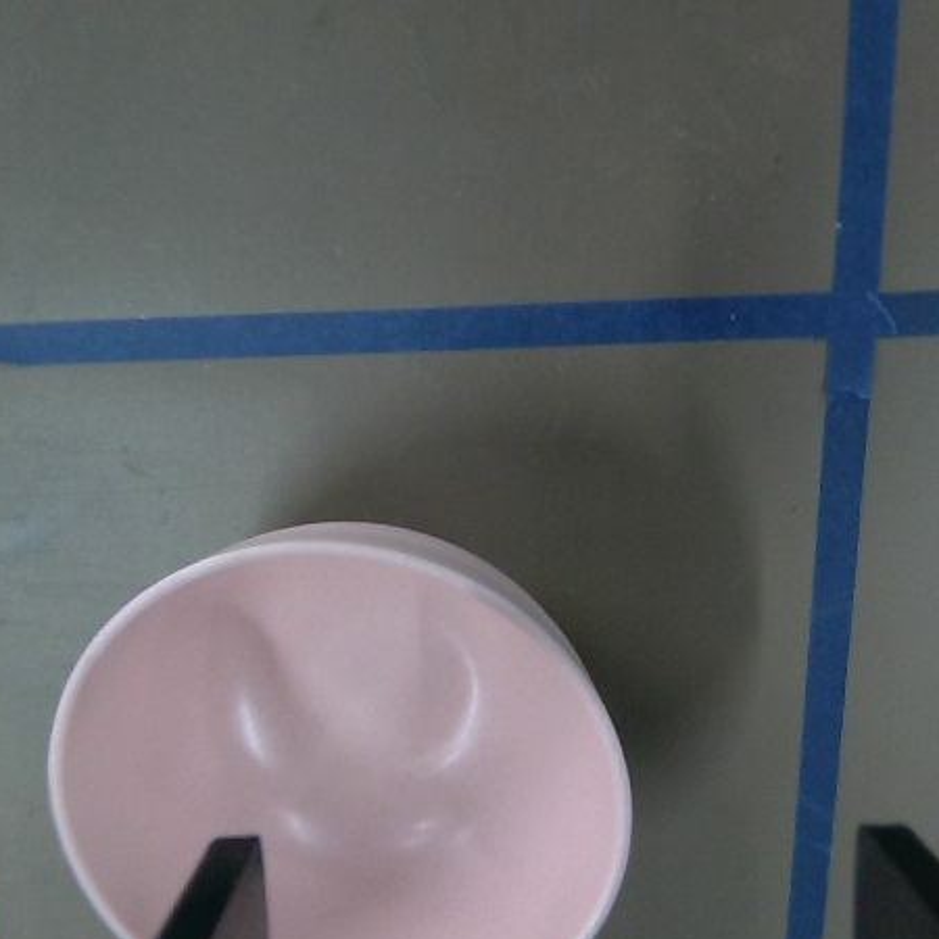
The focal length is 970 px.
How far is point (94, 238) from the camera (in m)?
0.216
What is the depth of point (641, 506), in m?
0.226
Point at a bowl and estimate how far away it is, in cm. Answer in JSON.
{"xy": [345, 693], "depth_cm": 24.2}
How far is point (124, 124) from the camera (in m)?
0.207
